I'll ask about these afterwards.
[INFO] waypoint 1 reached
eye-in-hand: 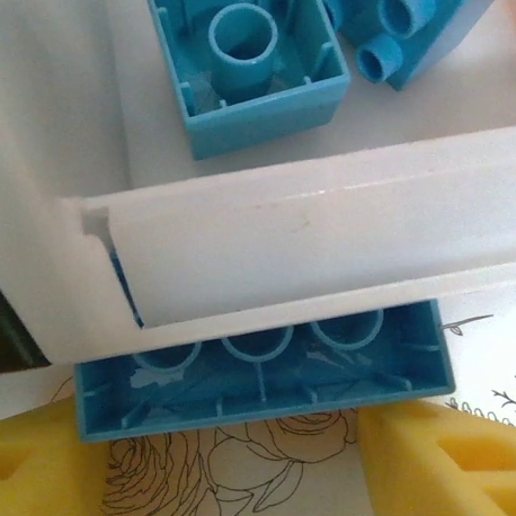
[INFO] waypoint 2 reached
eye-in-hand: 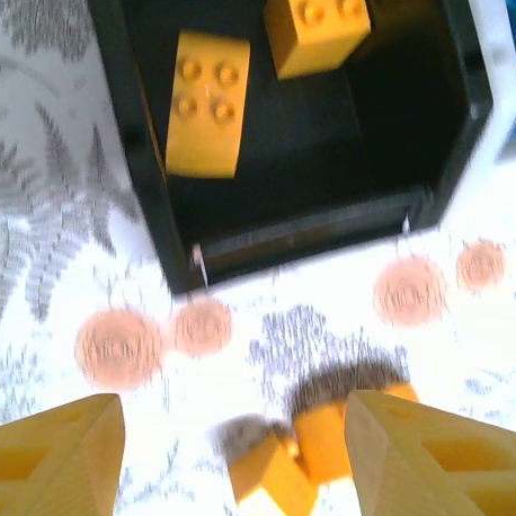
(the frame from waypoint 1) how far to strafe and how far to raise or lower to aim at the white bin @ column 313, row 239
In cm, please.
right 1.1 cm, up 4.6 cm
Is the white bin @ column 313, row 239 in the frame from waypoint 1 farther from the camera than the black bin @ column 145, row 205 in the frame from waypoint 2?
no
